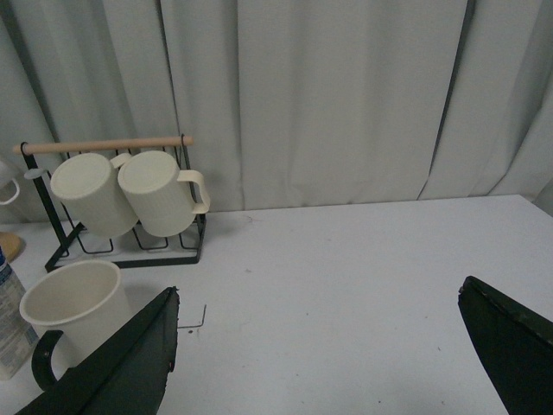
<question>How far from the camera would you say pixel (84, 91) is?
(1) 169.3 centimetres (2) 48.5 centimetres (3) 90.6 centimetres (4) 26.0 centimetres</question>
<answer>2</answer>
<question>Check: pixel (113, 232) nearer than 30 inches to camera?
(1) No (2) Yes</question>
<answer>2</answer>
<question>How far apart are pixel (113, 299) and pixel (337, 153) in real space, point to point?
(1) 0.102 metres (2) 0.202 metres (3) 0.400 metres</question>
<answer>3</answer>
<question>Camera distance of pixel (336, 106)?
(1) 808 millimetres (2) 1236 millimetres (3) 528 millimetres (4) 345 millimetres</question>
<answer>3</answer>
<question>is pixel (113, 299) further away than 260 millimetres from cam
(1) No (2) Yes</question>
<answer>2</answer>
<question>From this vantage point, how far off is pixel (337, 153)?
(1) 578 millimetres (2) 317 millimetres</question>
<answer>1</answer>
